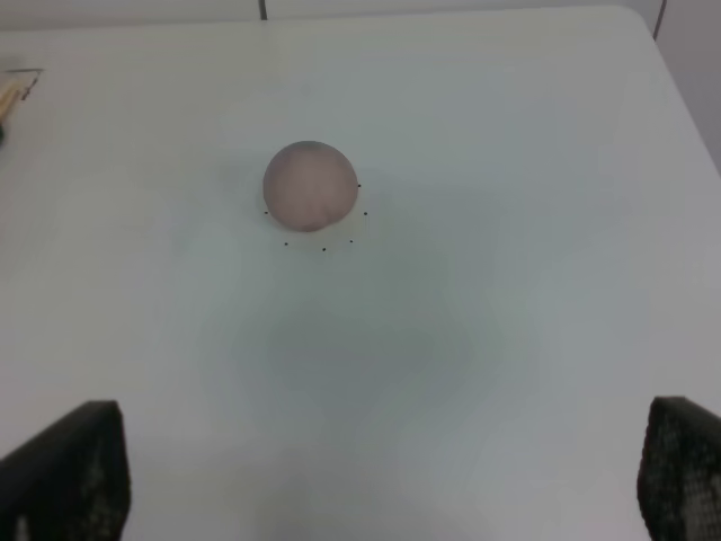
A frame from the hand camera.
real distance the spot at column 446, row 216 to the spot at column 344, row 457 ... 20.6 cm.
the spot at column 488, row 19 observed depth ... 68.7 cm.
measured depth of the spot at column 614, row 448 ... 38.9 cm.
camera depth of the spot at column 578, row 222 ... 50.2 cm.
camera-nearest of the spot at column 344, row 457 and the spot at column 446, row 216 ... The spot at column 344, row 457.
